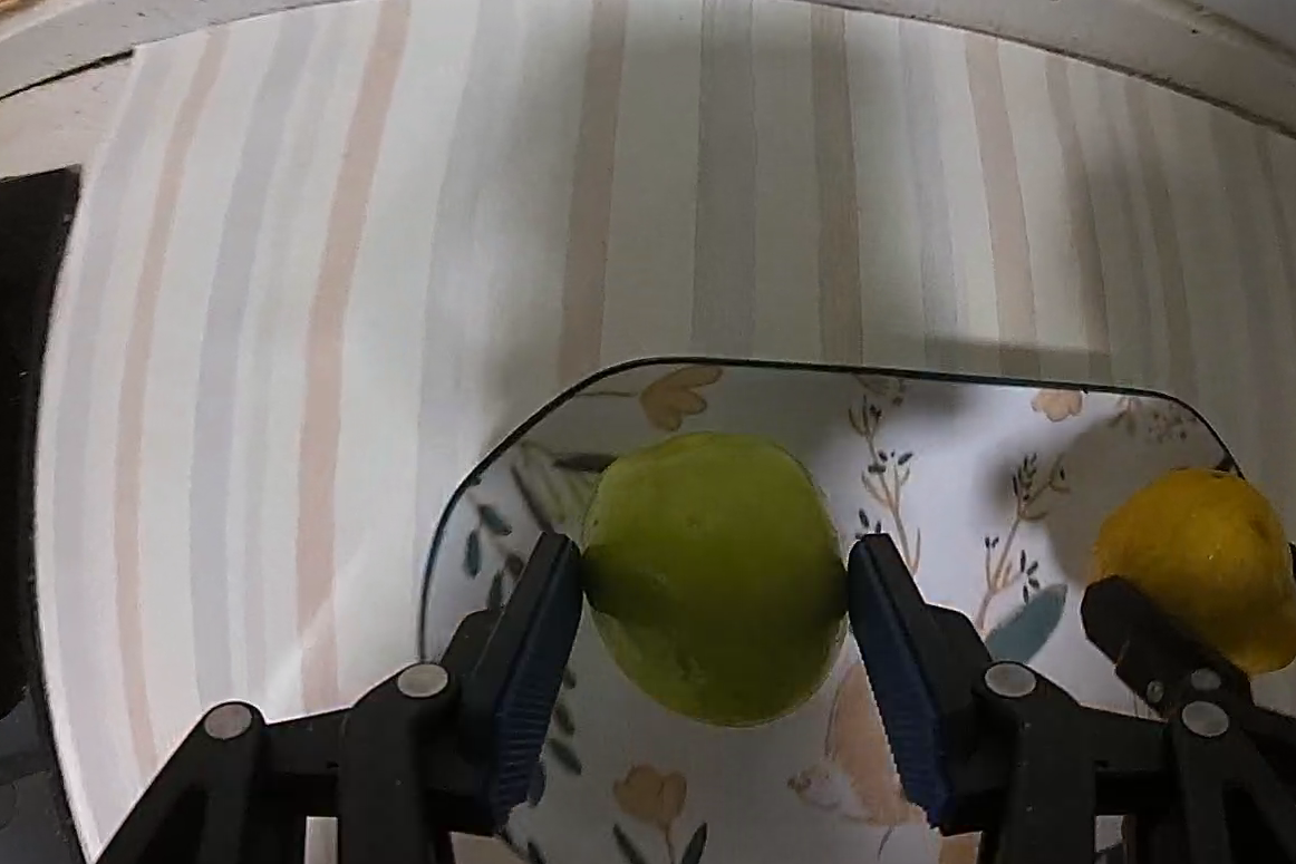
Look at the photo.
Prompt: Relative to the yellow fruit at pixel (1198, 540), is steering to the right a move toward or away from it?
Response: toward

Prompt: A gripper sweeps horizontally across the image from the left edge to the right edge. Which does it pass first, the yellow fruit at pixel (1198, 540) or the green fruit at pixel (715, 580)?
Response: the green fruit

